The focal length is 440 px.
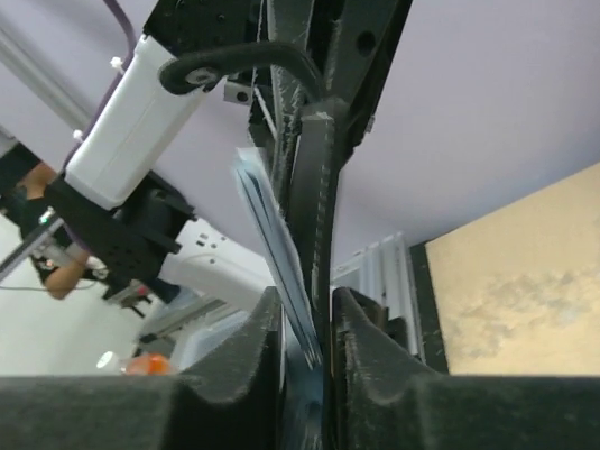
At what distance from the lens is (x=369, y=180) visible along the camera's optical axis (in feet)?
2.41

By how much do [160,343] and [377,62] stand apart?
121.8 cm

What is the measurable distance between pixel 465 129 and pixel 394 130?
0.11 metres

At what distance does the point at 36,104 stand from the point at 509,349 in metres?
0.95

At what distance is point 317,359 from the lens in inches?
4.50

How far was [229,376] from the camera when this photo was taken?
0.248 feet

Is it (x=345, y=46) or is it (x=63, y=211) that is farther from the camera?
(x=63, y=211)

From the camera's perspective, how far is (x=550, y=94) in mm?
615

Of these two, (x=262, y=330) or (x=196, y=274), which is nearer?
(x=262, y=330)

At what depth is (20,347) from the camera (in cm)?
250.5

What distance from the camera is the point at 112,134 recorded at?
362 mm

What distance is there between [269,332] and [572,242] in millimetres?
576

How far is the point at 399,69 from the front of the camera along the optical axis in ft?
2.04

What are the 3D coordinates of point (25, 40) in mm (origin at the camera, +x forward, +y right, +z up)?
(655, -397, 265)

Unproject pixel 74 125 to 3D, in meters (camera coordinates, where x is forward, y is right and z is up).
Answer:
(0.689, -0.346, 0.153)

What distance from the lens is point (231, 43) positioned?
0.28 meters

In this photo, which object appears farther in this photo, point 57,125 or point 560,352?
point 57,125
